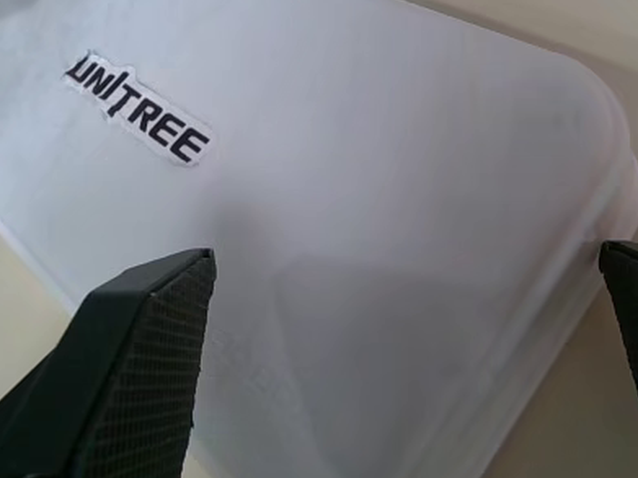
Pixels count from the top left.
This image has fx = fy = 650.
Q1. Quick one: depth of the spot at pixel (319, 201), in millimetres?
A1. 106

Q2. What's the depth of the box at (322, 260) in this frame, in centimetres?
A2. 10.3

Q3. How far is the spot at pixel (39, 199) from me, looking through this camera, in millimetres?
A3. 149

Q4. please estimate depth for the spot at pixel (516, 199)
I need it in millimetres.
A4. 89

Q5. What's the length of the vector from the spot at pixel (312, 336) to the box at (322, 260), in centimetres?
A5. 1.2

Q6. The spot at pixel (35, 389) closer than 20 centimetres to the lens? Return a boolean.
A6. True

